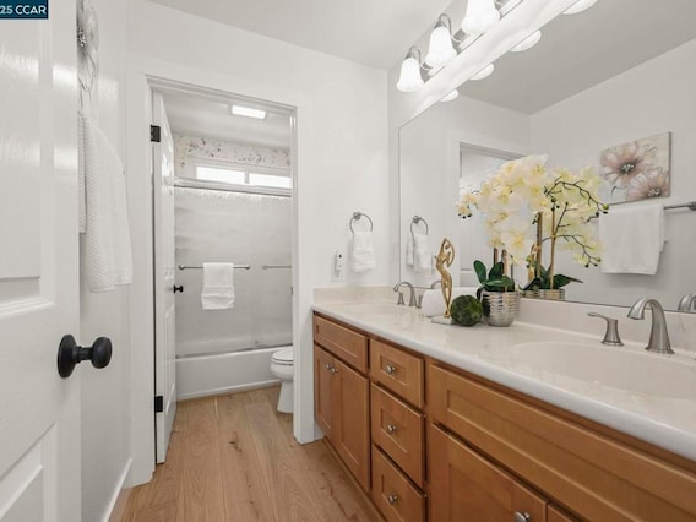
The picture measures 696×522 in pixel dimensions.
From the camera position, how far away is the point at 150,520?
1.37 meters

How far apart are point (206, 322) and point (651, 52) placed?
10.7ft

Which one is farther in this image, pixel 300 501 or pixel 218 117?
pixel 218 117

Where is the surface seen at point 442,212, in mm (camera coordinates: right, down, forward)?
(540, -274, 1792)

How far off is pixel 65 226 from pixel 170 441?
6.18ft

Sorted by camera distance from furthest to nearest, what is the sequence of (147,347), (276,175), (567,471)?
(276,175) > (147,347) > (567,471)

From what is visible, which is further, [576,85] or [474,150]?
[474,150]

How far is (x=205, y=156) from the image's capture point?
10.7 ft

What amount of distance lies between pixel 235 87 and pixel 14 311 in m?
1.73

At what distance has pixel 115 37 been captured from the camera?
144 centimetres

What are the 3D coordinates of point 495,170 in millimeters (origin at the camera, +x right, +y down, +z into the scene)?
(638, -388, 1356)

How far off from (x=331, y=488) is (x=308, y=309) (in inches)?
35.3

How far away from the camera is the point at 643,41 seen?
920 mm

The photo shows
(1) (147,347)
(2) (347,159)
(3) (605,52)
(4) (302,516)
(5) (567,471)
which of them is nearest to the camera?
(5) (567,471)

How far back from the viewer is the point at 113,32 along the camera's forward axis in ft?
4.61

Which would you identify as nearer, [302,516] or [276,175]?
[302,516]

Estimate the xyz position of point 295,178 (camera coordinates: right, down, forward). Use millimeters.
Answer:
(-304, -493, 1934)

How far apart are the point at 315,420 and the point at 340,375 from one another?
0.57 meters

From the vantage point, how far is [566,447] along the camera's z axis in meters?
0.56

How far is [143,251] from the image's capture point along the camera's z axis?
1638mm

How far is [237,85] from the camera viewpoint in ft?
5.91

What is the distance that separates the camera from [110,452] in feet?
4.39

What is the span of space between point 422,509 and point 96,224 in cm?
120
